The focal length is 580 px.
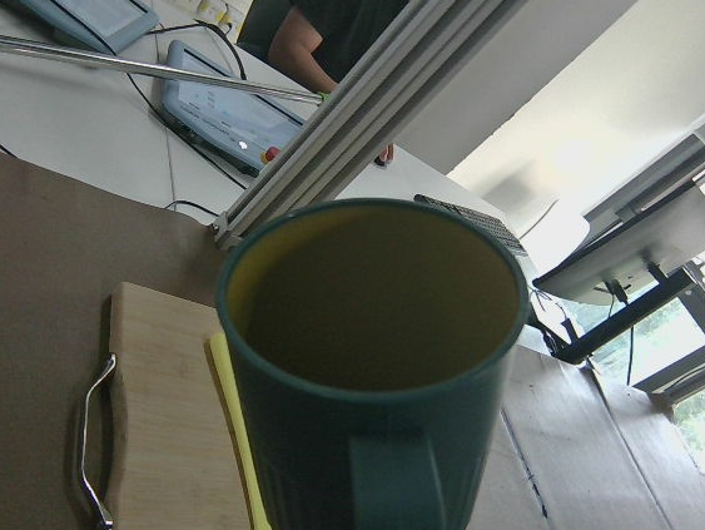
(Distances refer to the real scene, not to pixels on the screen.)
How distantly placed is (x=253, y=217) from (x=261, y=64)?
2.517ft

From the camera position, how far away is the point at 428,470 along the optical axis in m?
0.12

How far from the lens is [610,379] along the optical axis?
1.19m

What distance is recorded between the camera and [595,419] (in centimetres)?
99.2

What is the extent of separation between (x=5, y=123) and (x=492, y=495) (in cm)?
65.3

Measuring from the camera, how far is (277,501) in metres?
0.16

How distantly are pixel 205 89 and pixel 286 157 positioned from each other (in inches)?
18.33

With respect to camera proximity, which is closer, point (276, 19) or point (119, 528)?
point (119, 528)

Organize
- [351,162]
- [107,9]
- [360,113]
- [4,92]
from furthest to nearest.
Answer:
[107,9], [4,92], [351,162], [360,113]

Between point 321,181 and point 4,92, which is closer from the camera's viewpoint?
point 321,181

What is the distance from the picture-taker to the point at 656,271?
1226mm

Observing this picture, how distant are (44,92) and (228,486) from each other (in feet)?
1.77

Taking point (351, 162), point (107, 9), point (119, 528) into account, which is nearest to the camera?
point (119, 528)

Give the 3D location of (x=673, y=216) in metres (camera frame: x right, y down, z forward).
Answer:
(0.557, -0.085, 1.013)

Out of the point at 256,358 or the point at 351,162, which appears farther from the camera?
the point at 351,162

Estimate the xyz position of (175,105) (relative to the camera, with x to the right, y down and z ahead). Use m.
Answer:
(-0.246, -0.222, 0.809)

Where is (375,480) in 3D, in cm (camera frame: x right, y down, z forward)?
(0.4, 4.3, 11.6)

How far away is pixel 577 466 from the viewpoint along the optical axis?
32.62 inches

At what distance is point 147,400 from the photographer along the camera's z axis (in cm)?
38.3

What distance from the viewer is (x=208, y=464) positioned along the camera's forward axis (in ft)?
1.27

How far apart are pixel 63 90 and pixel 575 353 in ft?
3.59

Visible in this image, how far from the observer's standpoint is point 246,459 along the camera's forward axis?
0.40m

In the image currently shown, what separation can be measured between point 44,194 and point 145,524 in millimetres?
263
